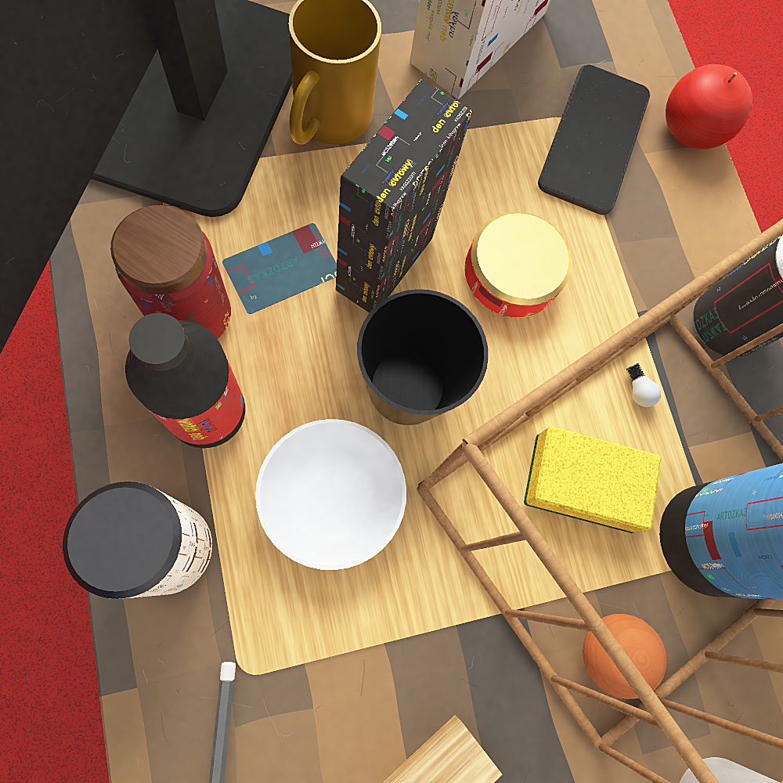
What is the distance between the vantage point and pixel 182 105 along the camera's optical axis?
1.896 ft

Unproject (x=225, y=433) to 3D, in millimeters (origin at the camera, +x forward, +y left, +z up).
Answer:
(506, 124, -31)

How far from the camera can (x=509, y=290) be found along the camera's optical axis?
1.792ft

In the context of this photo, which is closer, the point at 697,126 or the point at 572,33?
the point at 697,126

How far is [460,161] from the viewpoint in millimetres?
615

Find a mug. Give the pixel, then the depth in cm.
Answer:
(333, 81), 53.0 cm

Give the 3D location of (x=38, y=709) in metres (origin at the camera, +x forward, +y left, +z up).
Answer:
(1.231, 0.641, -0.578)

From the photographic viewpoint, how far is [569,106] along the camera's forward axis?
633 millimetres

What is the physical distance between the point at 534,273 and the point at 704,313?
0.502ft

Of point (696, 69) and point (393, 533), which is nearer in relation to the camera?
point (393, 533)

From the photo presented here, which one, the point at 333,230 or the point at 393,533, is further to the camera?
the point at 333,230

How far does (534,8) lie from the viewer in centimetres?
63.2

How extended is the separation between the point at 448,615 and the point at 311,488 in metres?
0.140

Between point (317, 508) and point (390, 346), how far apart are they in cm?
13.8

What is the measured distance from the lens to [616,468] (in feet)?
1.697

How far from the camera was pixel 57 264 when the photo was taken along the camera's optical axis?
1.815 ft

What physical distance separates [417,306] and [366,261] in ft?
0.161

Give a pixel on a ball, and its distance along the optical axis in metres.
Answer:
[635,647], 0.461 metres

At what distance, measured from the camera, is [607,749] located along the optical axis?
0.472m
